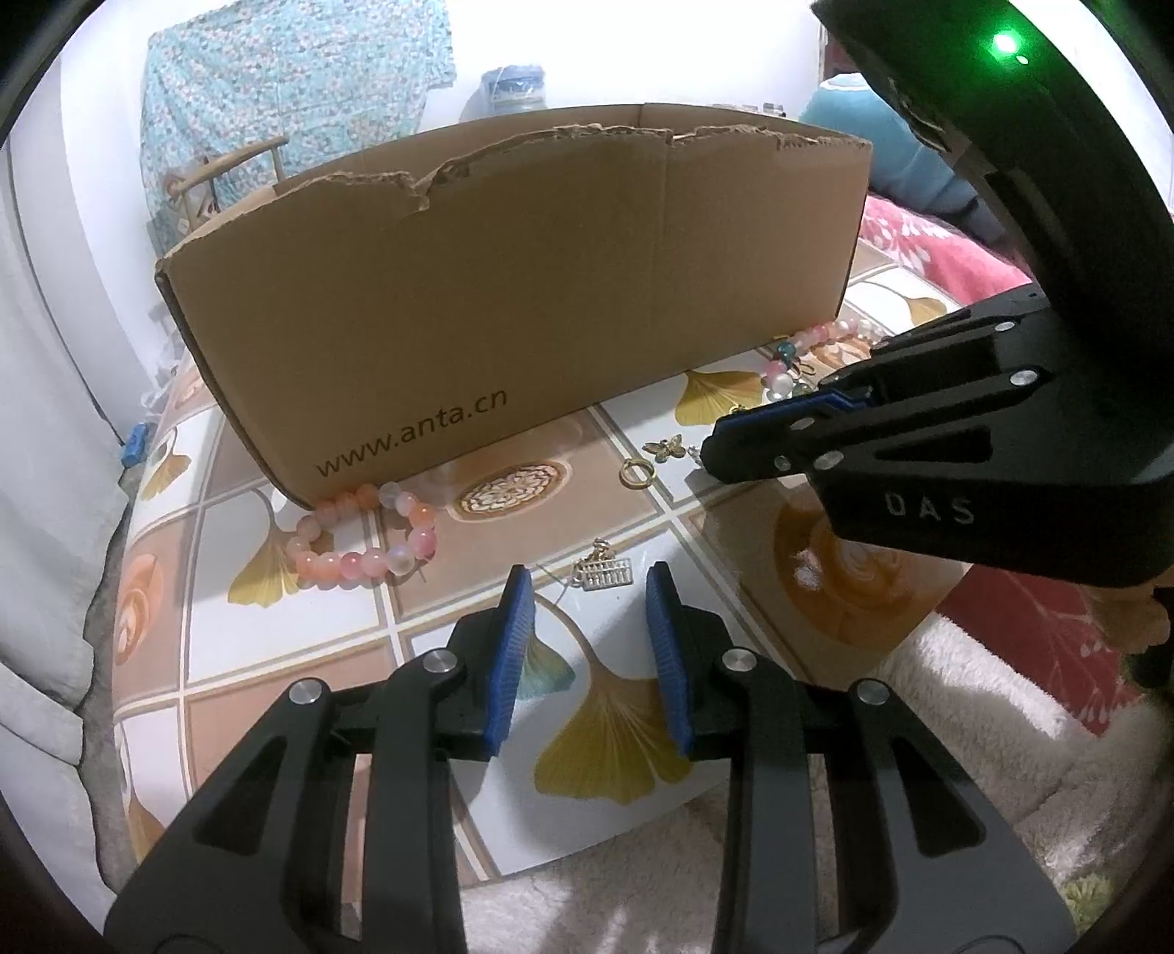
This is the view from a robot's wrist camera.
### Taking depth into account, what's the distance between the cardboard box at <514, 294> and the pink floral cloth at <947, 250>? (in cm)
42.8 centimetres.

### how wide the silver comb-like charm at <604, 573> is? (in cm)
1.8 centimetres.

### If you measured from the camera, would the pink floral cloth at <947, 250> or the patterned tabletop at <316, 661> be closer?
The patterned tabletop.

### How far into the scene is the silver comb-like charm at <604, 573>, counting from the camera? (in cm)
13.6 centimetres.

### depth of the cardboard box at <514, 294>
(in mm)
136 millimetres.

